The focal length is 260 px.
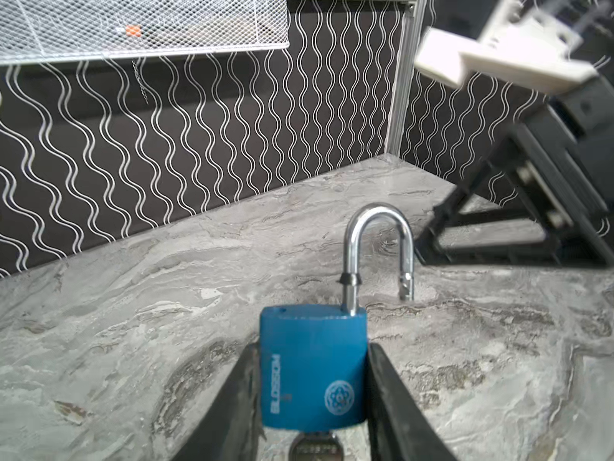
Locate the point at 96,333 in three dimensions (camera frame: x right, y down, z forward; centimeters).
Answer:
(-29.5, 13.5, 38.2)

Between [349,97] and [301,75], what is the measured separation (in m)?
0.161

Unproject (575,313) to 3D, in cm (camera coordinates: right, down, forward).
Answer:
(40.0, 11.6, 37.6)

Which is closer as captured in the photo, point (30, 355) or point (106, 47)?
point (106, 47)

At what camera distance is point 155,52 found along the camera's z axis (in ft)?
1.124

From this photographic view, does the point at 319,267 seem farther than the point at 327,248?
No

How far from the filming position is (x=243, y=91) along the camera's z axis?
0.557 m

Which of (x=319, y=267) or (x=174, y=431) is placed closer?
(x=174, y=431)

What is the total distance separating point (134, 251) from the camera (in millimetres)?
507

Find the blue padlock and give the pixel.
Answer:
(313, 375)

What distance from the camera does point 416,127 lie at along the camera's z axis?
2.518 ft

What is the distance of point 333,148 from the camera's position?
0.750 m

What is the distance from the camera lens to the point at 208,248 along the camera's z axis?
0.509 meters

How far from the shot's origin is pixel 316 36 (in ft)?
1.883

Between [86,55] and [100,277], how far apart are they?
323 millimetres

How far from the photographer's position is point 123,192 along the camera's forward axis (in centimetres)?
53.2

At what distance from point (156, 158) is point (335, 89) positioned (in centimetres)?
46.0

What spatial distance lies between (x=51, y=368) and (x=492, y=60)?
1.759 ft
